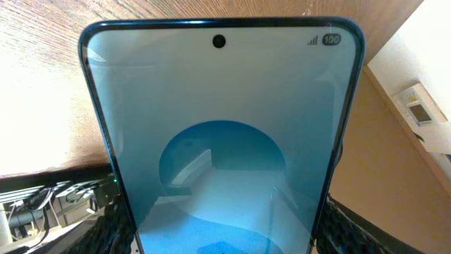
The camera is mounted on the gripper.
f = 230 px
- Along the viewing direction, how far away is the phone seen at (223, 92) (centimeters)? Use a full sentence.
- The distance between the lens and the phone is 7cm.
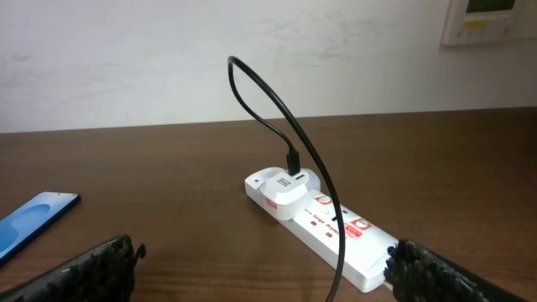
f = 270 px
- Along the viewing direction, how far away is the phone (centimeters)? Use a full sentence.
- The distance between the lens and the phone is 38cm.
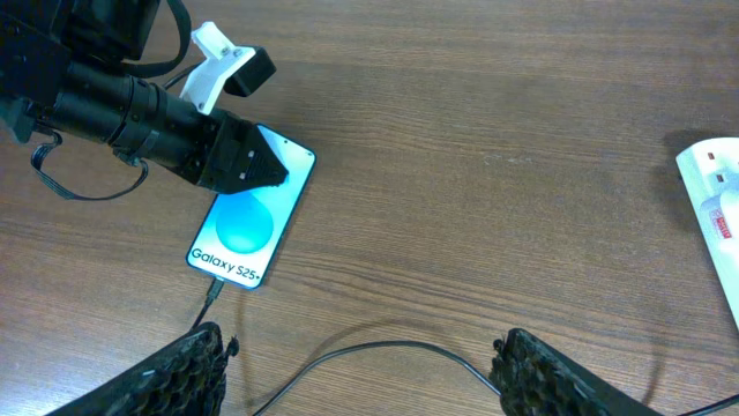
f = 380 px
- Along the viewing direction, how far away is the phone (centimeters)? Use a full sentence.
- The distance between the lens and the phone is 37cm.
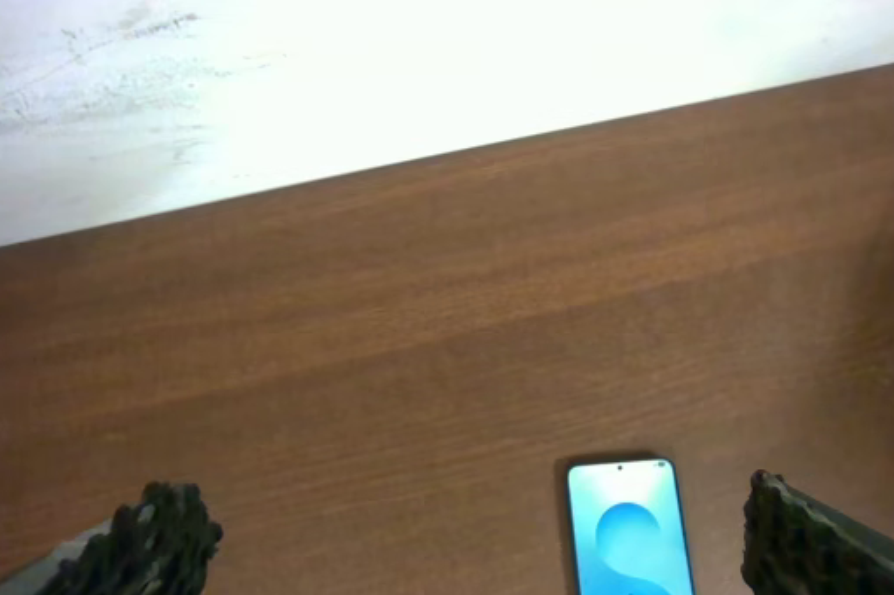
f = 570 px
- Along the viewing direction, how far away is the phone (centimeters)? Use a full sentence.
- The distance between the lens and the phone is 38cm.
